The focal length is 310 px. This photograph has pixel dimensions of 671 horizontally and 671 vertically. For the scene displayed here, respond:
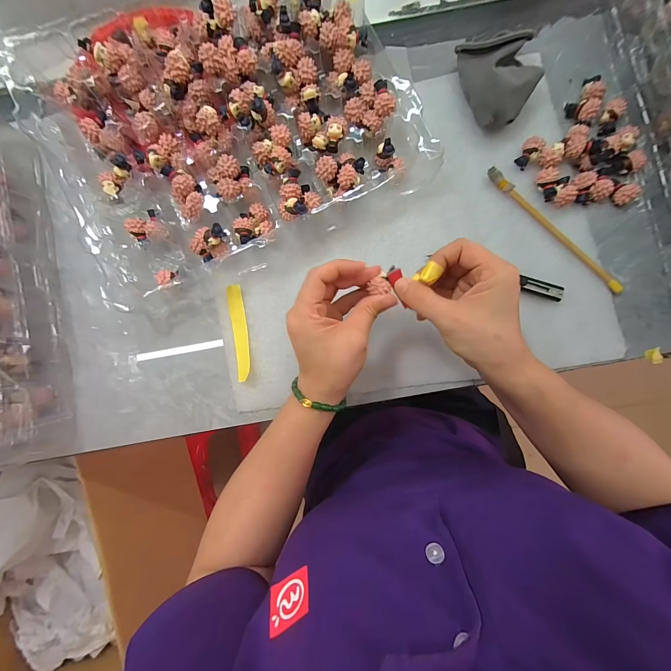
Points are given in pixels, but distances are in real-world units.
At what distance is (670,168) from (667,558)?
1.216 ft

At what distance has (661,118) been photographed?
0.323m

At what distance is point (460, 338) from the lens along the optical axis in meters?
0.224

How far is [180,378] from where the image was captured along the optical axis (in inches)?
13.13

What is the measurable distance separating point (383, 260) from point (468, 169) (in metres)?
0.138

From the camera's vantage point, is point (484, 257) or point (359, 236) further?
point (359, 236)

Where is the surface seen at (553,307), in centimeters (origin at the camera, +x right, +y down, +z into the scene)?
(22.9, -2.9, 32.2)

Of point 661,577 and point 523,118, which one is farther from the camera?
point 523,118

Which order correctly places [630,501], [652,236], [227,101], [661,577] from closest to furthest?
[661,577], [630,501], [227,101], [652,236]

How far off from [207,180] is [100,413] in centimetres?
27.4

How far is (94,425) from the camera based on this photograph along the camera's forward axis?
33.3 cm

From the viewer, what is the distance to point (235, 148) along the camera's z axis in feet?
1.017

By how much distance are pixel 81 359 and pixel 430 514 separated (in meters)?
0.382

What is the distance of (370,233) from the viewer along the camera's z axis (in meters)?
0.336

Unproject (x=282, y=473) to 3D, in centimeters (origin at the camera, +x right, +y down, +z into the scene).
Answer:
(-4.4, 11.7, 25.9)

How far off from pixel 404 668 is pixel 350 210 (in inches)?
13.56

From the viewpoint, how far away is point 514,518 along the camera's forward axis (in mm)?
192

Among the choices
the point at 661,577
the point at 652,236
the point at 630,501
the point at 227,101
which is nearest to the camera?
the point at 661,577

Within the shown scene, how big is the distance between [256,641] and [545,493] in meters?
0.204

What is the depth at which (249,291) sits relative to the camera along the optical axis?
33.3cm

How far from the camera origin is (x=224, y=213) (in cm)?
31.9

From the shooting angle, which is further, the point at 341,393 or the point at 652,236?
the point at 652,236

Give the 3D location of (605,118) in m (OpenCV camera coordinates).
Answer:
(0.291, -0.235, 0.331)
